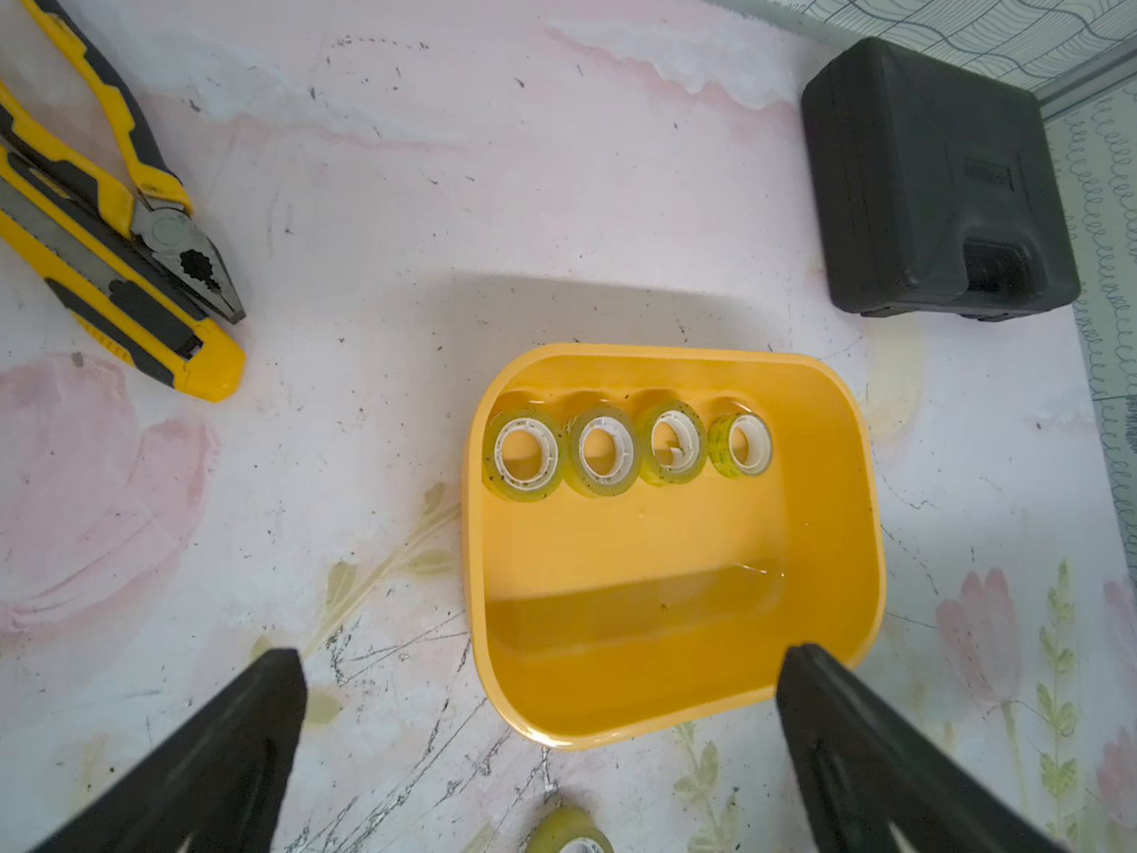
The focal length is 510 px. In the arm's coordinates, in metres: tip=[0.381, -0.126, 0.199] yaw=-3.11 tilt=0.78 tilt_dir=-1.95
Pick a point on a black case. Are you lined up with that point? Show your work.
Black case: pixel (941, 216)
Going straight down, the gripper lands at: (414, 575)
Offset right in the picture ≈ 0.355 m
Offset up in the picture ≈ 0.225 m
Picture right, in the arm's axes = (cos(yaw), sin(yaw)) = (cos(-3.11), sin(-3.11)) = (-1.000, -0.032)
Picture up, in the arm's axes = (-sin(yaw), cos(yaw)) = (0.032, -1.000)
Move = offset right * picture right + offset up * picture up = 0.355 * (-1.000, -0.032) + 0.225 * (0.032, -1.000) = (-0.348, -0.236) m
Target = tip + move = (0.381, -0.126) + (-0.348, -0.236) = (0.033, -0.362) m
Distance to move = sqrt((-0.348)^2 + (-0.236)^2) = 0.420 m
Lined up (within 0.02 m)? 0.420 >= 0.02, so no
